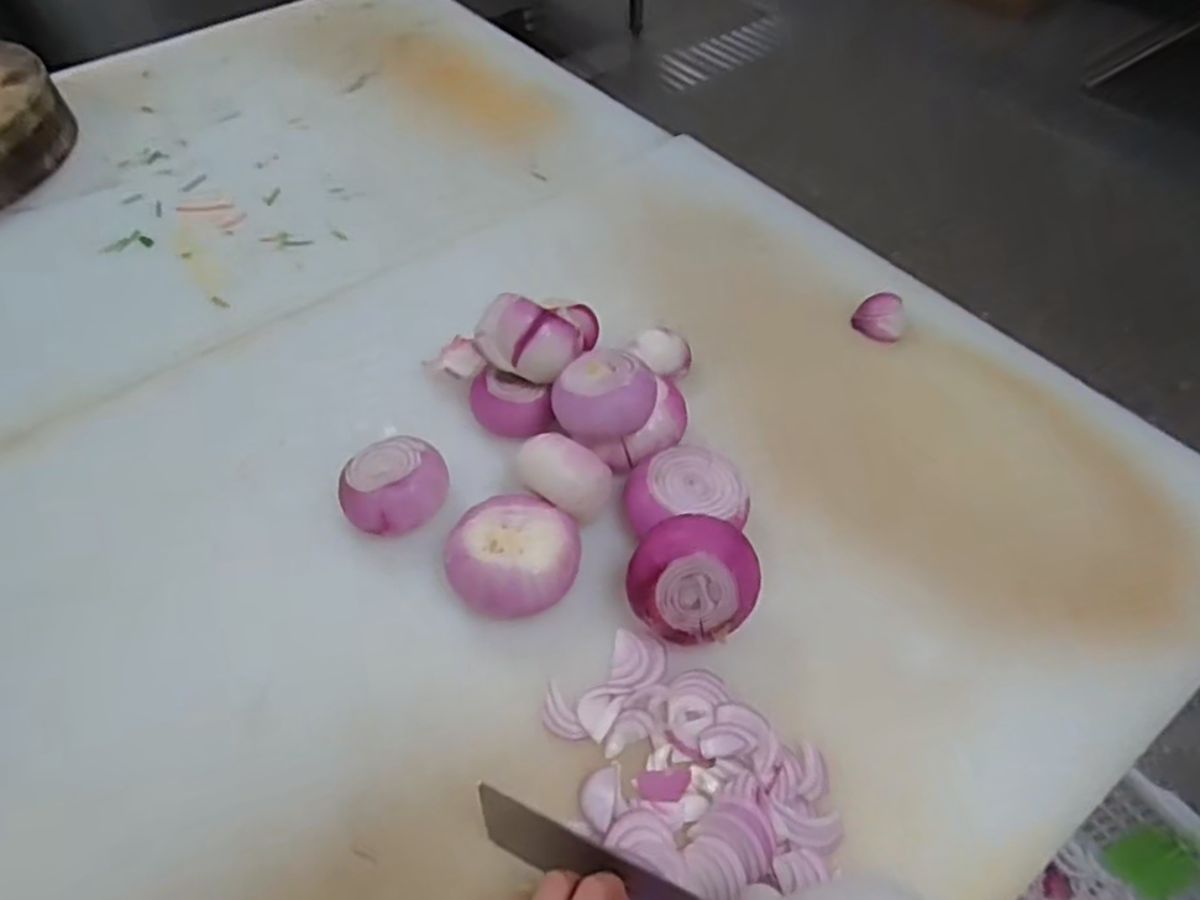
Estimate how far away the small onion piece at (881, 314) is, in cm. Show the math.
Edge pixels: (849, 320), (906, 320)
Physical size ~ 5.8 cm
Size in pixels = 906 - 849 = 57 px
Focal length ~ 750 px
Depth = focal length * physical size / size in pixels = 750 * 5.8 / 57 = 76.3 cm
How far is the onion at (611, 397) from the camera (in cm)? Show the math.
Edge pixels: (551, 397), (656, 397)
Physical size ~ 8.8 cm
Size in pixels = 656 - 551 = 105 px
Depth = focal length * physical size / size in pixels = 750 * 8.8 / 105 = 62.9 cm
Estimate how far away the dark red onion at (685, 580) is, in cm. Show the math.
Edge pixels: (625, 580), (762, 580)
Physical size ~ 10.0 cm
Size in pixels = 762 - 625 = 137 px
Depth = focal length * physical size / size in pixels = 750 * 10.0 / 137 = 54.7 cm
